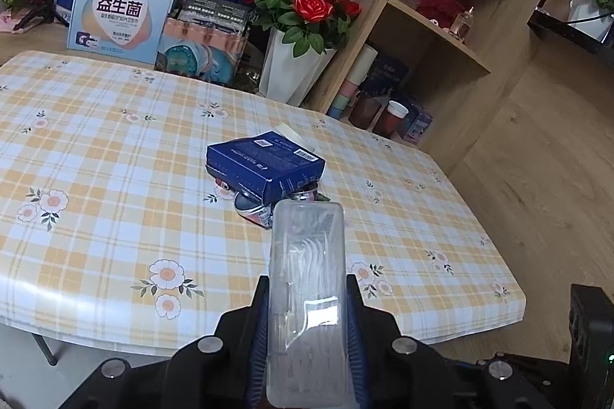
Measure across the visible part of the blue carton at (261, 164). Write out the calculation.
Physical size ~ 13.3 cm
Edges: (222, 142), (302, 187)
Apparent size = sqrt((302 - 222)**2 + (187 - 142)**2) = 92 px
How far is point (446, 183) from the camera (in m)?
0.880
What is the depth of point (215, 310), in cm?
31.4
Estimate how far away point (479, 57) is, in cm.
84.1
